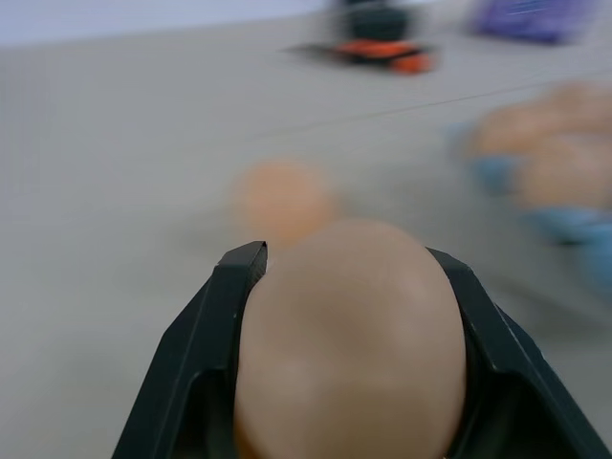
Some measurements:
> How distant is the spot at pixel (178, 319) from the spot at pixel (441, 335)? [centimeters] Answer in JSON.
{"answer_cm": 4.5}
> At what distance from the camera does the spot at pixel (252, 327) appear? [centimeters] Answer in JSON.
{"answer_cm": 6.3}
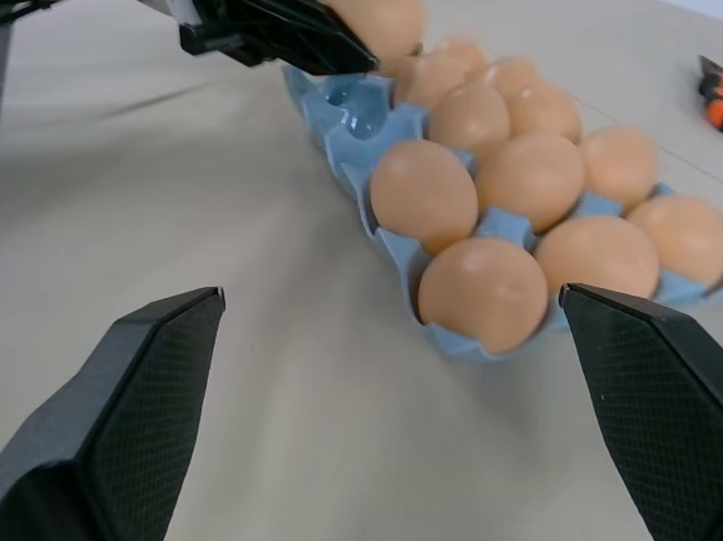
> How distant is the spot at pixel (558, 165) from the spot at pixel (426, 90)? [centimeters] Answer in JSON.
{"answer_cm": 9.5}
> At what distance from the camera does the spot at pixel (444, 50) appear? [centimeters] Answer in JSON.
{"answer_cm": 32.3}
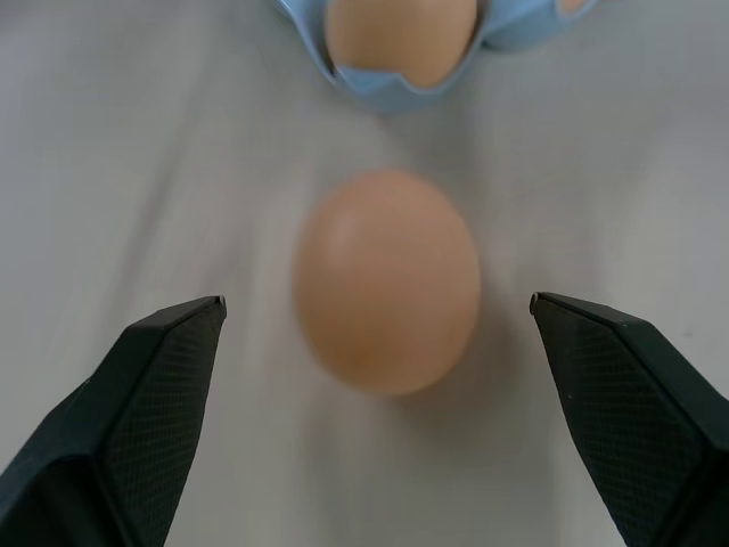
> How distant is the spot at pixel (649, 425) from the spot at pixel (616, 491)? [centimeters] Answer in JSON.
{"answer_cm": 1.5}
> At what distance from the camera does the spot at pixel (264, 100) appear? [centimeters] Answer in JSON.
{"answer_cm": 16.5}
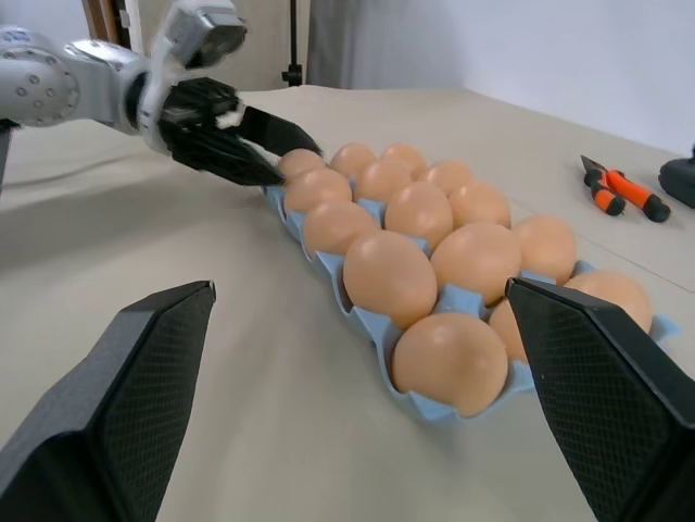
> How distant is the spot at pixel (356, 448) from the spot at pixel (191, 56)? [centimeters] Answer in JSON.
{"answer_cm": 25.7}
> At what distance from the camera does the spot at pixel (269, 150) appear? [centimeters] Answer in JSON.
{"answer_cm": 35.8}
